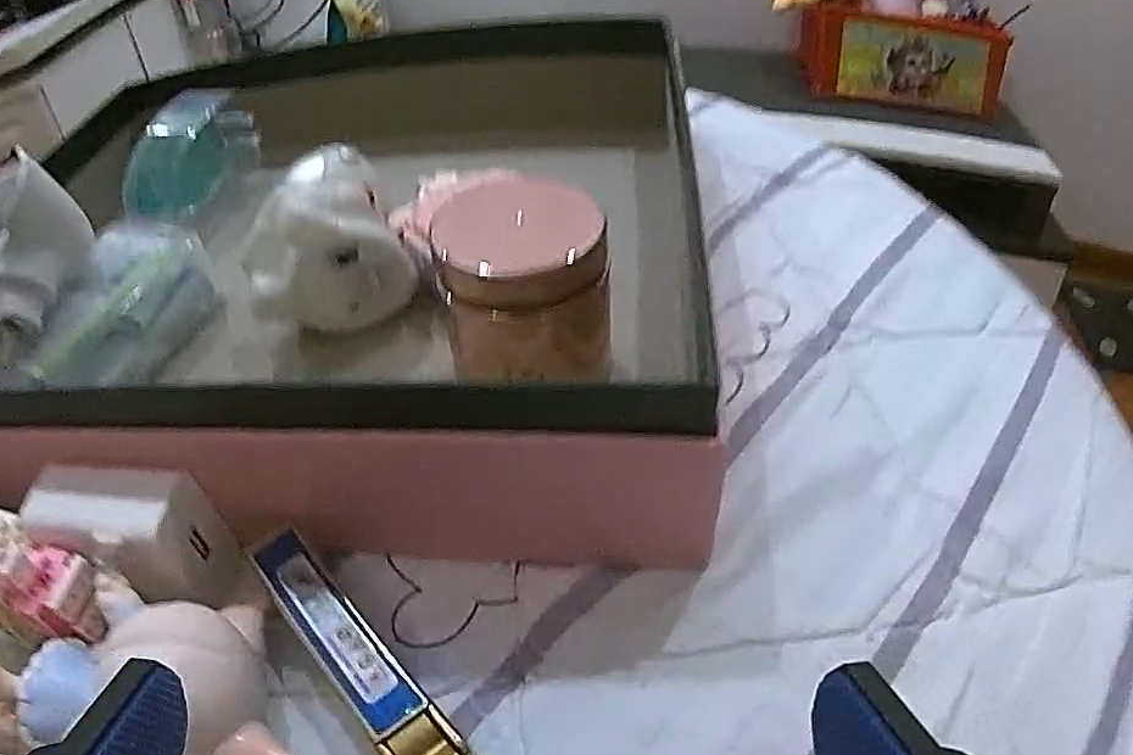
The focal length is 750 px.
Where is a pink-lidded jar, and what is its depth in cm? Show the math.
Position in the image: (518, 246)
Edges: (439, 281), (607, 275)
Size in pixels = √((607 − 439)² + (281 − 275)²) = 168 px
True size ≈ 4.1 cm
Distance = focal length × true size / size in pixels = 750 × 4.1 / 168 = 18.3 cm
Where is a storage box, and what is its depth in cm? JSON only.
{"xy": [937, 65], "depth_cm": 89.8}
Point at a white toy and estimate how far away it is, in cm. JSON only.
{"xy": [328, 262], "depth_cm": 22.0}
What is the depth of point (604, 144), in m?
0.312
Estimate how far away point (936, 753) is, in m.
0.076
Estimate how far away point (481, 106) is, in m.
0.322
